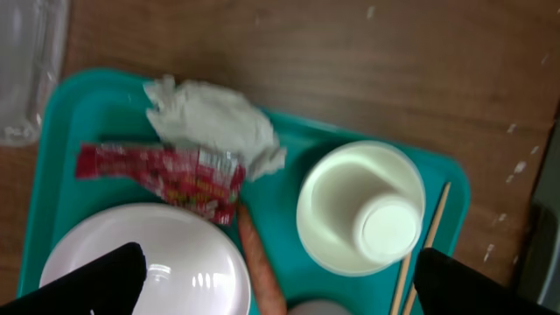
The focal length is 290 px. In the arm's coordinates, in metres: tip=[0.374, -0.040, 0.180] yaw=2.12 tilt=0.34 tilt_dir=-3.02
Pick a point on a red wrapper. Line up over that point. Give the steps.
Red wrapper: pixel (193, 175)
Where the gripper would land: (252, 169)
Error right in the image ≈ -0.050 m
Error up in the image ≈ -0.003 m
Image right, in the arm's axes = (cos(yaw), sin(yaw)) = (cos(2.12), sin(2.12)) = (-0.522, 0.853)
Image up, in the arm's axes = (-sin(yaw), cos(yaw)) = (-0.853, -0.522)
Move = error right · image right + error up · image up = -0.050 · (-0.522, 0.853) + (-0.003) · (-0.853, -0.522) = (0.029, -0.041) m
New position = tip + move = (0.374, -0.040) + (0.029, -0.041) = (0.403, -0.081) m
Length of the move = √(0.029² + (-0.041)²) = 0.050 m
Lined up already (within 0.02 m)? 0.050 ≥ 0.02, so no
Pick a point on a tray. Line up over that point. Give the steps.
Tray: pixel (100, 103)
Where the gripper would land: (252, 169)
Error right in the image ≈ -0.133 m
Error up in the image ≈ 0.057 m
Image right, in the arm's axes = (cos(yaw), sin(yaw)) = (cos(2.12), sin(2.12)) = (-0.522, 0.853)
Image up, in the arm's axes = (-sin(yaw), cos(yaw)) = (-0.853, -0.522)
Move = error right · image right + error up · image up = -0.133 · (-0.522, 0.853) + 0.057 · (-0.853, -0.522) = (0.021, -0.143) m
New position = tip + move = (0.374, -0.040) + (0.021, -0.143) = (0.395, -0.183) m
Length of the move = √(0.021² + (-0.143)²) = 0.145 m
Lined up already (within 0.02 m)? 0.145 ≥ 0.02, so no
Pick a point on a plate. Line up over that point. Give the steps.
Plate: pixel (197, 283)
Where the gripper would land: (252, 169)
Error right in the image ≈ -0.054 m
Error up in the image ≈ -0.119 m
Image right, in the arm's axes = (cos(yaw), sin(yaw)) = (cos(2.12), sin(2.12)) = (-0.522, 0.853)
Image up, in the arm's axes = (-sin(yaw), cos(yaw)) = (-0.853, -0.522)
Move = error right · image right + error up · image up = -0.054 · (-0.522, 0.853) + (-0.119) · (-0.853, -0.522) = (0.130, 0.016) m
New position = tip + move = (0.374, -0.040) + (0.130, 0.016) = (0.504, -0.024) m
Length of the move = √(0.130² + 0.016²) = 0.131 m
Lined up already (within 0.02 m)? 0.131 ≥ 0.02, so no
